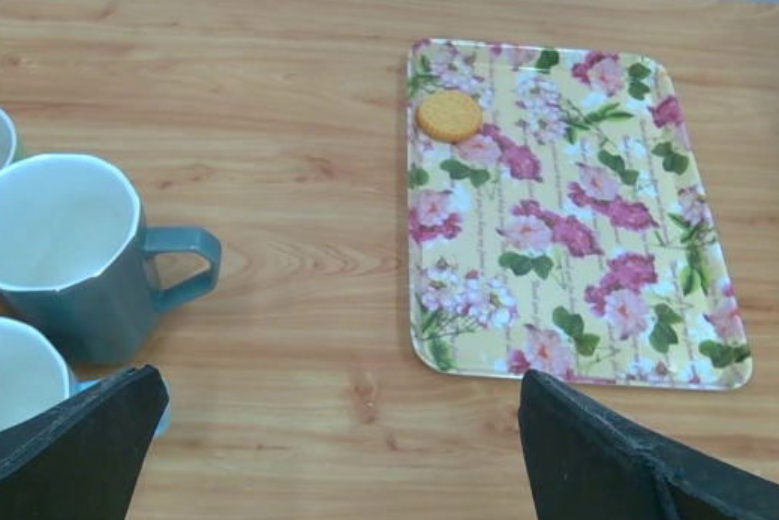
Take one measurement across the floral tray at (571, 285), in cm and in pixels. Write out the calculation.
Real size ~ 21.4 cm
Edges: (408, 214), (710, 214)
Size in the image = 710 - 408 = 302 px
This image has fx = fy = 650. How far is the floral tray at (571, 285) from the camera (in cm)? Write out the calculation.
Depth = focal length * real size / size in the image = 650 * 21.4 / 302 = 46.1 cm
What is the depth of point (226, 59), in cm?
52.4
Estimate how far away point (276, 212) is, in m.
0.45
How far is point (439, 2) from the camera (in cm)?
57.4
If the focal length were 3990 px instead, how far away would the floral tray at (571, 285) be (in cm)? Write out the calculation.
Depth = focal length * real size / size in the image = 3990 * 21.4 / 302 = 282.7 cm
